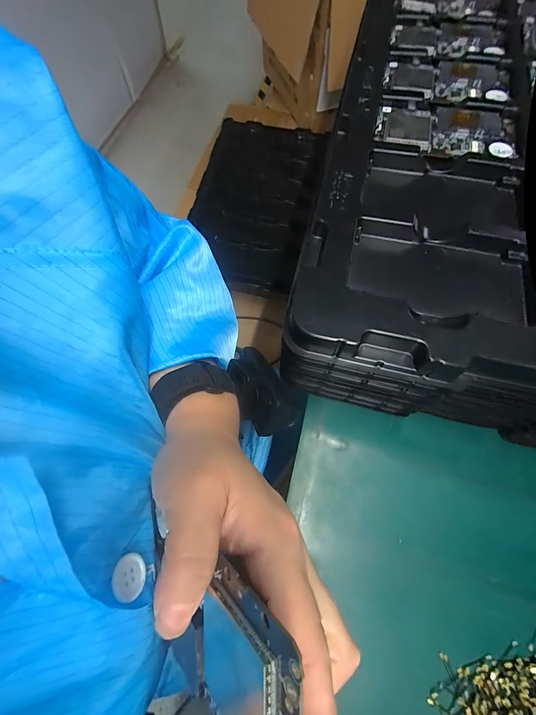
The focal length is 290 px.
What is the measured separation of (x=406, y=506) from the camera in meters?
0.248

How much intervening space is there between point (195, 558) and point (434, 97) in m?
0.433

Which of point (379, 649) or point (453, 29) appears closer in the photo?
point (379, 649)

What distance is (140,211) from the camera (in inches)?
8.88

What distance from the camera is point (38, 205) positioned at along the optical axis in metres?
0.111

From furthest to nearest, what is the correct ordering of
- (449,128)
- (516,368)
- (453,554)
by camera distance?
(449,128) → (453,554) → (516,368)

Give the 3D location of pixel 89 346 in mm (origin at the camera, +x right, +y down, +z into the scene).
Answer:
(-84, -5, 138)

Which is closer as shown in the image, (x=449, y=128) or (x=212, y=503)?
(x=212, y=503)

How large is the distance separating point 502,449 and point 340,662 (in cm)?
24.2

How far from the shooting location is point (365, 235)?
23.9 centimetres

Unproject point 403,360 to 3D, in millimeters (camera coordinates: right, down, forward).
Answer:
(93, 2, 200)

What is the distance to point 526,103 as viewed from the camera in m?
0.280

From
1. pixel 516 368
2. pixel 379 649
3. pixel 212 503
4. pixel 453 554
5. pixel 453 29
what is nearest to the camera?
pixel 212 503

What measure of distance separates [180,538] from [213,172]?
852mm

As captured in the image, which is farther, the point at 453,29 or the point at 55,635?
the point at 453,29

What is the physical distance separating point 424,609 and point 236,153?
968 millimetres

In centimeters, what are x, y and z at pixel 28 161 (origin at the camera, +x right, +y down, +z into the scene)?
(-8.7, -7.1, 10.6)

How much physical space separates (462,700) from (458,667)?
0.016m

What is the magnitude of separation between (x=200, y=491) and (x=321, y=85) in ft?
3.333

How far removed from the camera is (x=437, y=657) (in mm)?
209

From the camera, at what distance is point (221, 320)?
0.797 feet

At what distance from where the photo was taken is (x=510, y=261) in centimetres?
22.5

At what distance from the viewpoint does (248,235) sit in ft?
2.283
